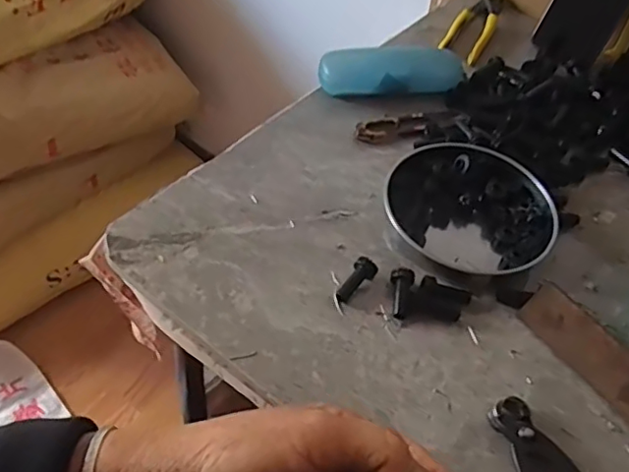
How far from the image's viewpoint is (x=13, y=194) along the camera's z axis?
1078 millimetres

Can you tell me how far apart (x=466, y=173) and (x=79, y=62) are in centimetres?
87.1

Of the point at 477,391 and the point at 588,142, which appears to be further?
the point at 588,142

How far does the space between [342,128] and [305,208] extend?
122 millimetres

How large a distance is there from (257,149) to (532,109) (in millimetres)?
289

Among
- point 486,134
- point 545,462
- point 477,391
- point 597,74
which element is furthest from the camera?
point 597,74

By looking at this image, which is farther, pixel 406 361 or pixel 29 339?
pixel 29 339

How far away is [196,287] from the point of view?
428 millimetres

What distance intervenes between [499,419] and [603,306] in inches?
6.09

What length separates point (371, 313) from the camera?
1.416ft

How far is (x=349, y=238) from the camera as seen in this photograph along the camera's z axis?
0.477 m

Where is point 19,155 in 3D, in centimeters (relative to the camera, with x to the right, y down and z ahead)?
(-53.3, -14.5, 105.1)

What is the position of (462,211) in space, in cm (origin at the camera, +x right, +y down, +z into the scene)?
(13.1, -2.1, 51.5)

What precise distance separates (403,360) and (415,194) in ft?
0.495

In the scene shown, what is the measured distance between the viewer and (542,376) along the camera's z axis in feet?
1.366

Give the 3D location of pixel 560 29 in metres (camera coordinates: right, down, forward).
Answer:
(0.294, -0.246, 0.697)

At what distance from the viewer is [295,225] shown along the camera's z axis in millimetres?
478

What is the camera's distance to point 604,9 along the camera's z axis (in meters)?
0.667

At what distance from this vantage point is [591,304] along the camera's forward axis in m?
0.464

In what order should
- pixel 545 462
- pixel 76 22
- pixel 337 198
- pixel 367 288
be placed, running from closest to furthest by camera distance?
pixel 545 462, pixel 367 288, pixel 337 198, pixel 76 22

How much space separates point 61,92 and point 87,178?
8.12 inches

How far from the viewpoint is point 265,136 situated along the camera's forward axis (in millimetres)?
545

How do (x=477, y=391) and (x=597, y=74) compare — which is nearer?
(x=477, y=391)
